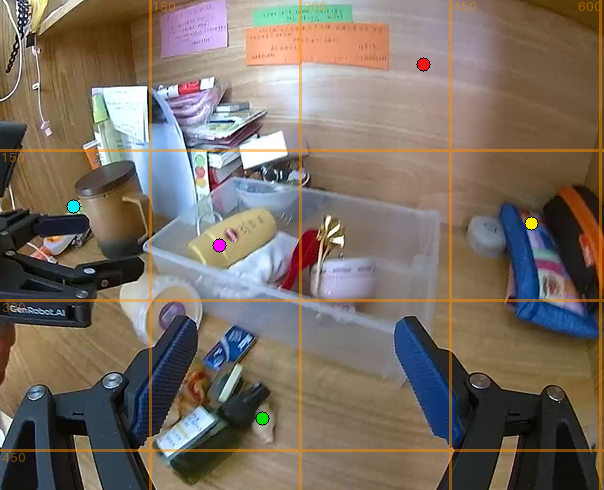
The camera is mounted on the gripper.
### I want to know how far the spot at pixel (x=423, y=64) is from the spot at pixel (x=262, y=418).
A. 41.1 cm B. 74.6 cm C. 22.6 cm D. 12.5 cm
A

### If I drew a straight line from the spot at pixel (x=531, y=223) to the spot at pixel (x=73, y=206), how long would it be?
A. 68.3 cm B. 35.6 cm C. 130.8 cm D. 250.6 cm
A

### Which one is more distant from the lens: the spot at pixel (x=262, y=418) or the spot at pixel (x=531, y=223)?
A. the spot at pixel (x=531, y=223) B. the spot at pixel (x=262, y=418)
A

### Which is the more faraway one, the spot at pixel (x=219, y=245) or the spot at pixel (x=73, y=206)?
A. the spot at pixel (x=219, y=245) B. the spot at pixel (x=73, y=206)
B

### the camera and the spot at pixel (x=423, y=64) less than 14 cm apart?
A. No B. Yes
A

